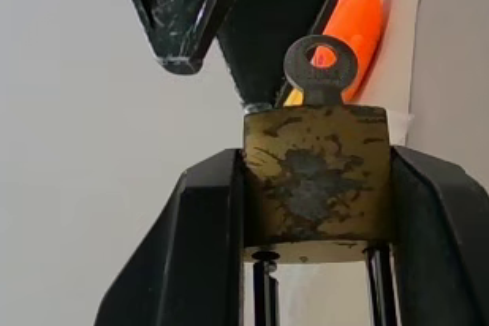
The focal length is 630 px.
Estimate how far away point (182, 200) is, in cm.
7.8
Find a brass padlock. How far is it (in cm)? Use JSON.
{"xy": [317, 155], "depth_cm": 9.6}
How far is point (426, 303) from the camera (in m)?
0.077
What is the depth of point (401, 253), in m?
0.090
